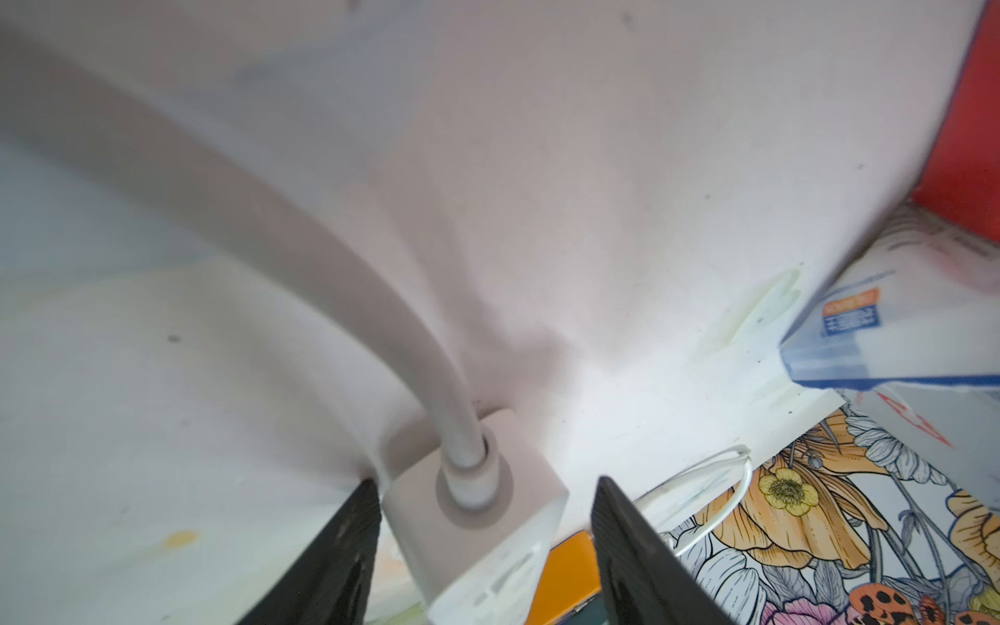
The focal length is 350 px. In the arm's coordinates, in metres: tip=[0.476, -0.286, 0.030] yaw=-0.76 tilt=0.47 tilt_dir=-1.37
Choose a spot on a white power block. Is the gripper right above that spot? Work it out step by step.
White power block: at (474, 556)
Going straight down, the gripper lands at: (489, 500)
Error right in the picture ≈ -0.009 m
Error up in the picture ≈ 0.017 m, ignoring height (the point only appears below the landing spot because of the viewpoint)
Picture right, in the arm's axes = (cos(yaw), sin(yaw)) = (cos(-0.76), sin(-0.76)) = (0.725, -0.689)
Picture up, in the arm's axes = (-sin(yaw), cos(yaw)) = (0.689, 0.725)
Move = error right × picture right + error up × picture up = -0.009 × (0.725, -0.689) + 0.017 × (0.689, 0.725) = (0.005, 0.019) m
New position = tip + move = (0.476, -0.286) + (0.005, 0.019) = (0.481, -0.267) m
Length of the move = √(0.005² + 0.019²) = 0.01965 m
Lined up (within 0.02 m)? 0.01965 < 0.02, so yes
